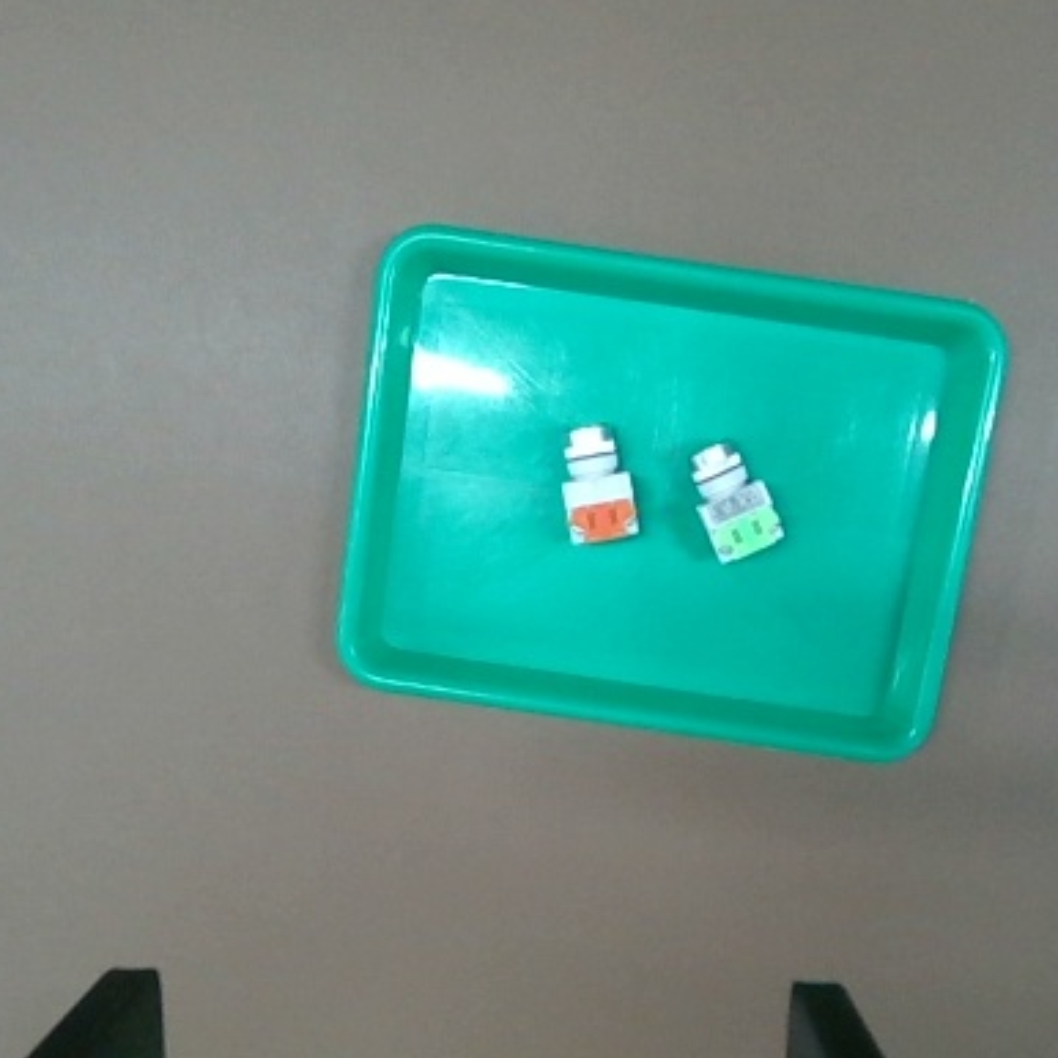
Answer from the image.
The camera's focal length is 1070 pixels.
The green tray measures 336 millimeters across.
